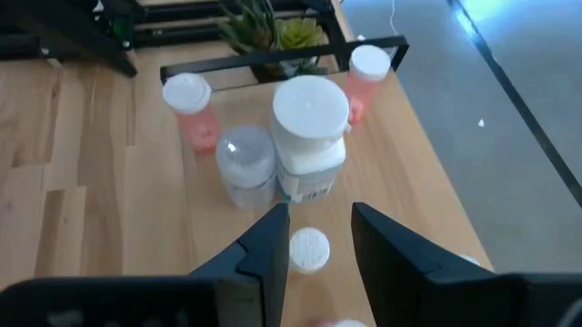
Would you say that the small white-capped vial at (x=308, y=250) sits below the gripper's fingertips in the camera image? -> Yes.
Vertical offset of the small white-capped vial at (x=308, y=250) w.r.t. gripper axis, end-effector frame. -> 25 mm down.
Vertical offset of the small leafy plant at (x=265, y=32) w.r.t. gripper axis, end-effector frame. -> 80 mm up.
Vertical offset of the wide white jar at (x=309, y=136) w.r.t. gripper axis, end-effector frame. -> 18 mm up.
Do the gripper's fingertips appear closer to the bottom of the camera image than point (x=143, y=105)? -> Yes.
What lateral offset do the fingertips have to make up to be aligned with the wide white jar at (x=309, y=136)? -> 4 mm to the left.
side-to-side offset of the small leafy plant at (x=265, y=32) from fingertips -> 48 mm to the left.
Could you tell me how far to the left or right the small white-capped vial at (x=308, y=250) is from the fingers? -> 5 mm to the left.
